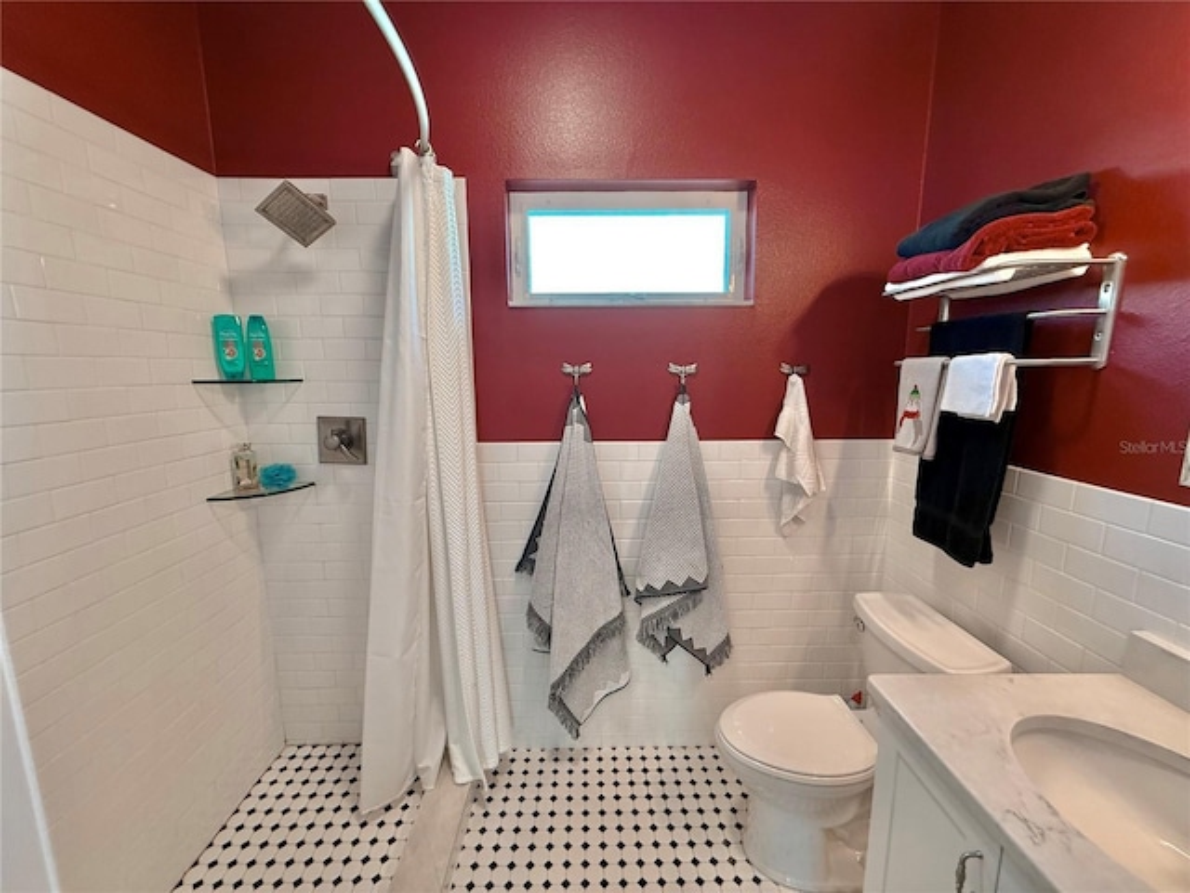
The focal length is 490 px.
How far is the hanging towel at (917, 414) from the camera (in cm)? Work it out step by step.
Edges: (924, 357), (910, 454)
True size ~ 27.7 cm
Apparent size = sqrt((924 - 910)**2 + (454 - 357)**2) = 98 px
Depth = focal length * true size / apparent size = 490 * 27.7 / 98 = 138.5 cm
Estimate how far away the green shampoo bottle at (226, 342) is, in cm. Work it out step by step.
Edges: (226, 313), (231, 380)
True size ~ 20.7 cm
Apparent size = sqrt((231 - 226)**2 + (380 - 313)**2) = 67 px
Depth = focal length * true size / apparent size = 490 * 20.7 / 67 = 151.4 cm
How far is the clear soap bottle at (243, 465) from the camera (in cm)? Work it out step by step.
Edges: (240, 442), (246, 492)
True size ~ 16.3 cm
Apparent size = sqrt((246 - 240)**2 + (492 - 442)**2) = 50 px
Depth = focal length * true size / apparent size = 490 * 16.3 / 50 = 159.7 cm
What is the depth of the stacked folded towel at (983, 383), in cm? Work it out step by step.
Edges: (943, 388), (1017, 388)
True size ~ 17.1 cm
Apparent size = 1017 - 943 = 74 px
Depth = focal length * true size / apparent size = 490 * 17.1 / 74 = 113.2 cm
